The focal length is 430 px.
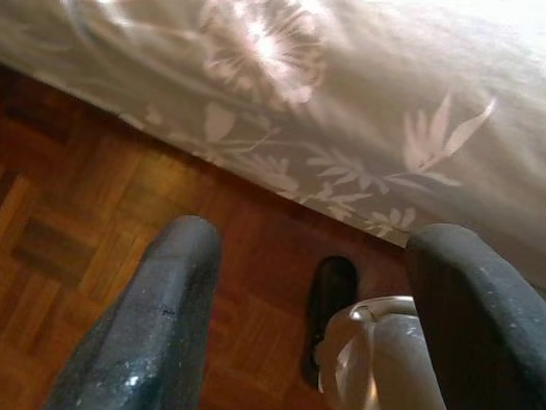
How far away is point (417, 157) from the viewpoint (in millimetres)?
291

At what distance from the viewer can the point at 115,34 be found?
342mm

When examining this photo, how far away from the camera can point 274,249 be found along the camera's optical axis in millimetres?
682

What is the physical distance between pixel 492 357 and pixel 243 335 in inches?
25.61

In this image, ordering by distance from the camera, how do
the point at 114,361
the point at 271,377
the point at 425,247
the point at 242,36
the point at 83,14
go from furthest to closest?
the point at 271,377
the point at 83,14
the point at 242,36
the point at 425,247
the point at 114,361

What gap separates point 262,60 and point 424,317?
23.6cm

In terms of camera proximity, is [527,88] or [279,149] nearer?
[527,88]

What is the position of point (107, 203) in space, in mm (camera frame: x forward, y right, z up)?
(709, -279, 2)

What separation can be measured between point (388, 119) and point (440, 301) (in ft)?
0.69

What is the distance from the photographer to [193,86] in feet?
1.16

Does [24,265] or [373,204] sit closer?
[373,204]

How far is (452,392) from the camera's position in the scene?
0.260 ft

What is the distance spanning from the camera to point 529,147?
9.69 inches

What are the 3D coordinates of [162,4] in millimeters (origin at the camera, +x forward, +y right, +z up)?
(292, -76, 138)

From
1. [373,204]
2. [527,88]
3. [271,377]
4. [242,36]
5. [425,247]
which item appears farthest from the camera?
[271,377]

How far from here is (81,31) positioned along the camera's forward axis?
368mm

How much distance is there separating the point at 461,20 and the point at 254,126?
0.19 m

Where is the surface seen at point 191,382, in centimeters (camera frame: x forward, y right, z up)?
(7.1, -1.4, -3.1)

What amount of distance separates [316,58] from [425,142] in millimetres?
89

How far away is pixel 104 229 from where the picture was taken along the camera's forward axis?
70.7 cm

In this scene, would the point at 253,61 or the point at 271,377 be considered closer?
the point at 253,61

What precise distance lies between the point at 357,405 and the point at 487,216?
171 millimetres

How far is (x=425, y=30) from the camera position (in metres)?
0.24
